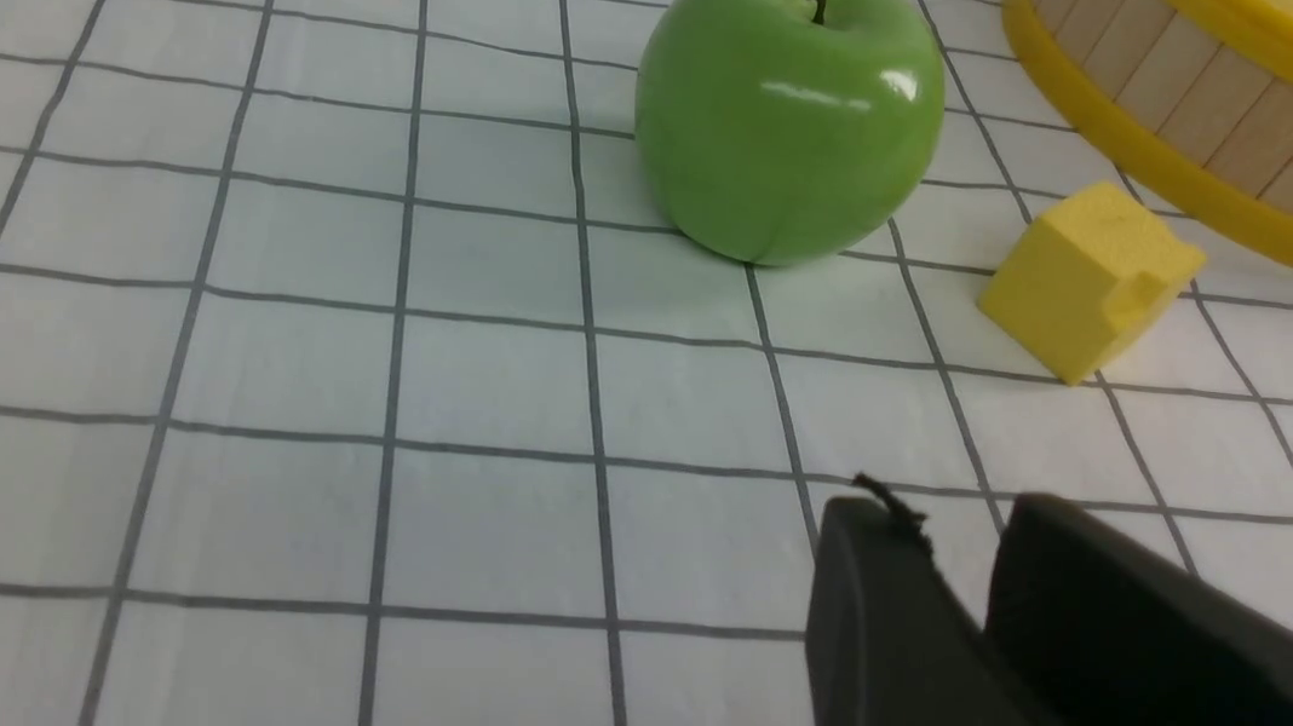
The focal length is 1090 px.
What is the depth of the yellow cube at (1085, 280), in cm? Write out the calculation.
Physical size ≈ 4.8 cm
Edges: (1027, 348), (1147, 210)
Apparent size = sqrt((1147 - 1027)^2 + (348 - 210)^2) = 183 px
Depth = focal length * physical size / apparent size = 1090 * 4.8 / 183 = 28.6 cm
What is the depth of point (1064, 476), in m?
0.28
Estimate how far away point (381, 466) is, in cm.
24.0
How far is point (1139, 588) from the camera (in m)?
0.10
